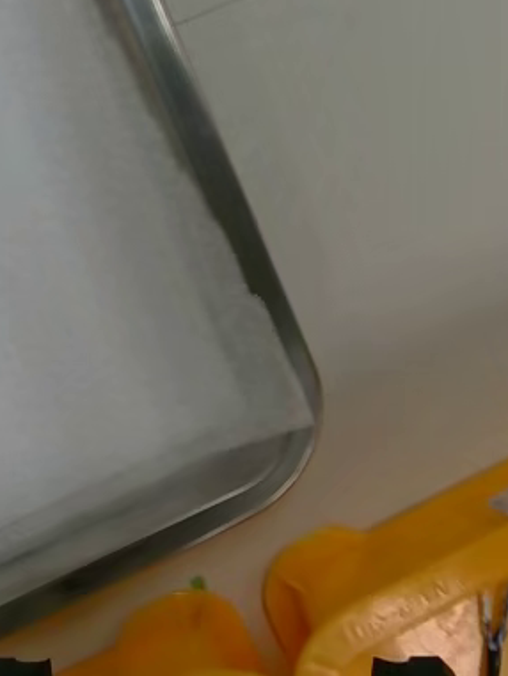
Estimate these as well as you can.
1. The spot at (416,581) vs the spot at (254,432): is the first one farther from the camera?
No
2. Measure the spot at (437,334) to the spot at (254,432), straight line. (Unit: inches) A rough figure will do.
3in
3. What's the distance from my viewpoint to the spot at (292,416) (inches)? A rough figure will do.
9in
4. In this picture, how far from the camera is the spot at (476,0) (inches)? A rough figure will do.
10in
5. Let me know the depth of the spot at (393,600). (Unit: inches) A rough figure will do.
8in
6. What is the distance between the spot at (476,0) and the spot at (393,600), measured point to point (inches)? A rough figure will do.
8in
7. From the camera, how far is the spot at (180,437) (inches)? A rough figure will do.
10in
